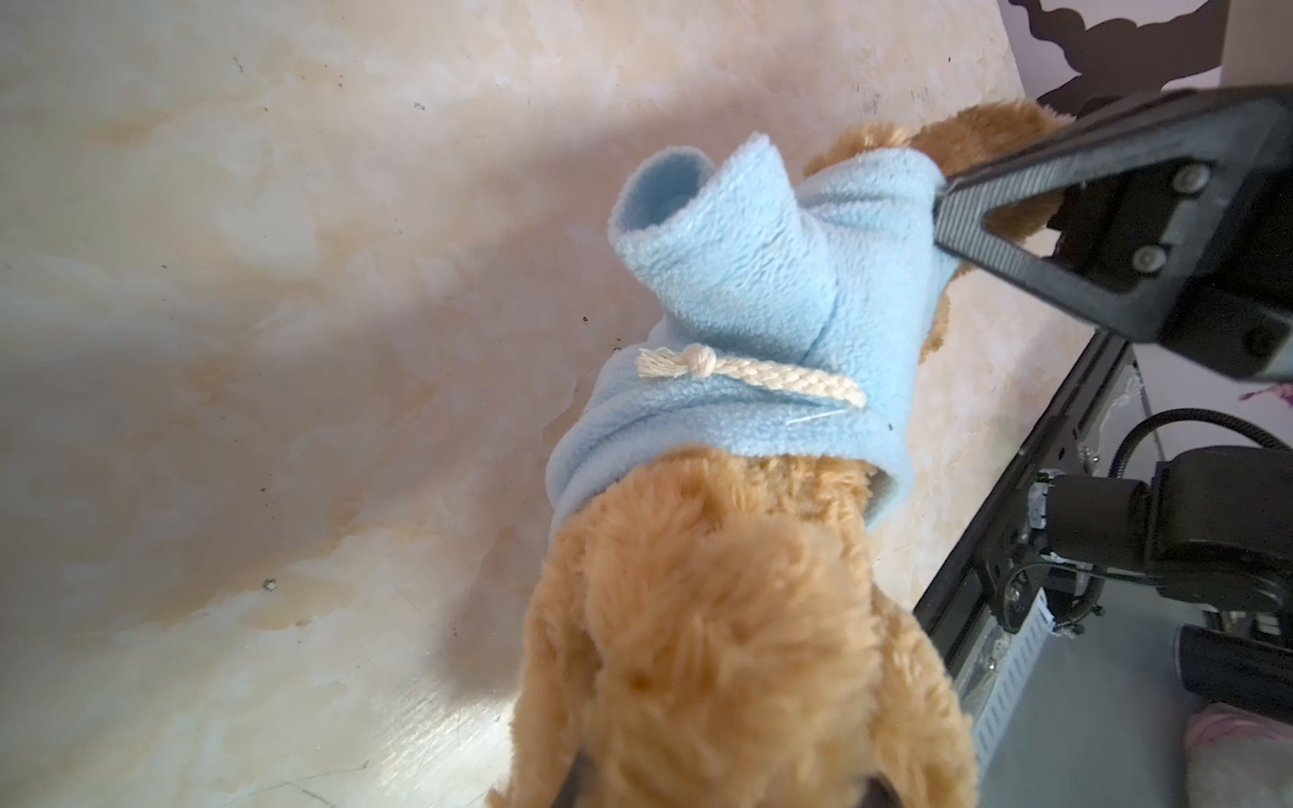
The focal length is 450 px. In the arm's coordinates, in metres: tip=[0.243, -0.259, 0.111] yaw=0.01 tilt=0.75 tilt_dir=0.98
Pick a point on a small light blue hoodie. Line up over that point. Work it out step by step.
Small light blue hoodie: pixel (788, 276)
Going straight down, the gripper lands at: (531, 552)
Error right in the picture ≈ 0.028 m
Error up in the picture ≈ 0.075 m
Picture right, in the arm's axes = (cos(yaw), sin(yaw)) = (cos(0.01), sin(0.01)) = (1.000, 0.010)
Picture up, in the arm's axes = (-sin(yaw), cos(yaw)) = (-0.010, 1.000)
Move = error right · picture right + error up · picture up = 0.028 · (1.000, 0.010) + 0.075 · (-0.010, 1.000) = (0.027, 0.075) m
Goal = tip + move = (0.243, -0.259) + (0.027, 0.075) = (0.270, -0.184) m
Distance to move = √(0.027² + 0.075²) = 0.080 m
Already lined up (within 0.02 m)? 0.080 ≥ 0.02, so no
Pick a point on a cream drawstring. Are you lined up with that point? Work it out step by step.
Cream drawstring: pixel (698, 363)
Going straight down, the gripper lands at: (531, 552)
Error right in the picture ≈ 0.012 m
Error up in the picture ≈ 0.057 m
Picture right, in the arm's axes = (cos(yaw), sin(yaw)) = (cos(0.01), sin(0.01)) = (1.000, 0.010)
Picture up, in the arm's axes = (-sin(yaw), cos(yaw)) = (-0.010, 1.000)
Move = error right · picture right + error up · picture up = 0.012 · (1.000, 0.010) + 0.057 · (-0.010, 1.000) = (0.011, 0.057) m
Goal = tip + move = (0.243, -0.259) + (0.011, 0.057) = (0.254, -0.202) m
Distance to move = √(0.011² + 0.057²) = 0.058 m
Lined up (within 0.02 m)? 0.058 ≥ 0.02, so no
